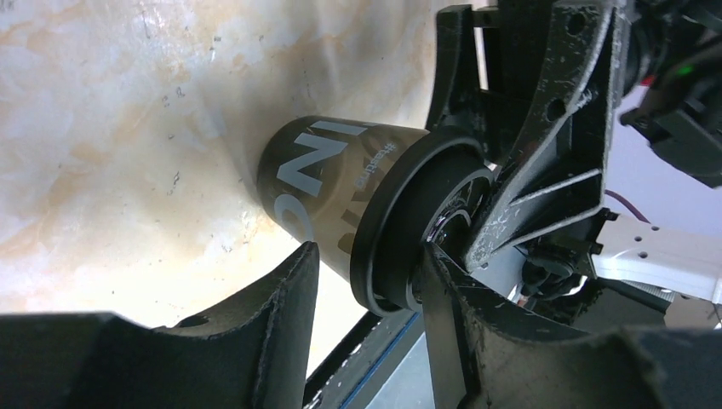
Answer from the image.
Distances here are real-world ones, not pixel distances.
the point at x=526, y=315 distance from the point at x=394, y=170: 74 mm.
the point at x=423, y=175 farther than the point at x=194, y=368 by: 92 mm.
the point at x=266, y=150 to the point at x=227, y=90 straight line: 38 mm.
